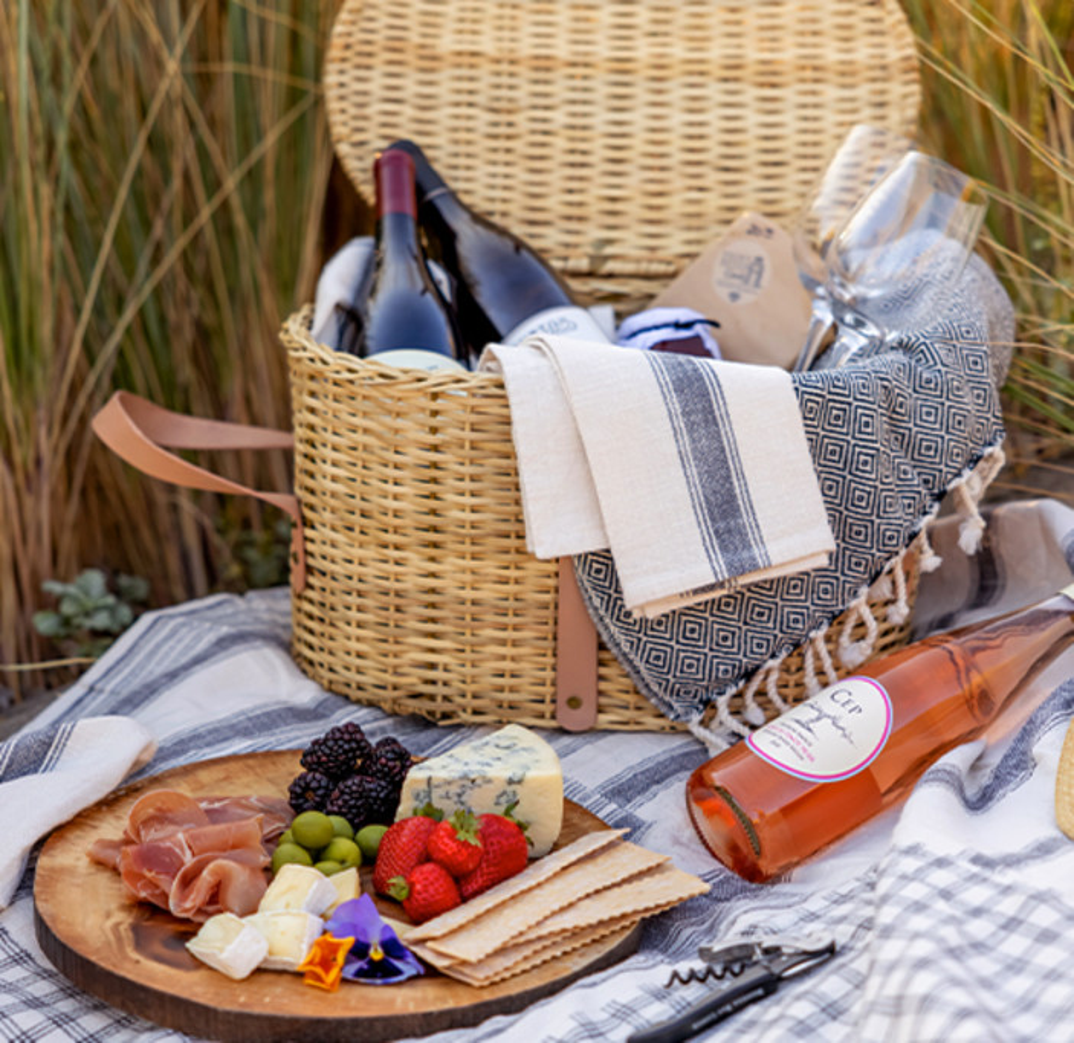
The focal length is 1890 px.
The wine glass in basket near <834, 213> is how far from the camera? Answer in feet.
~4.3 ft
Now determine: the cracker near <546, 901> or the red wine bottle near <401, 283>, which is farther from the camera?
the red wine bottle
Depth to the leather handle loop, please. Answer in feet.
~4.5 ft
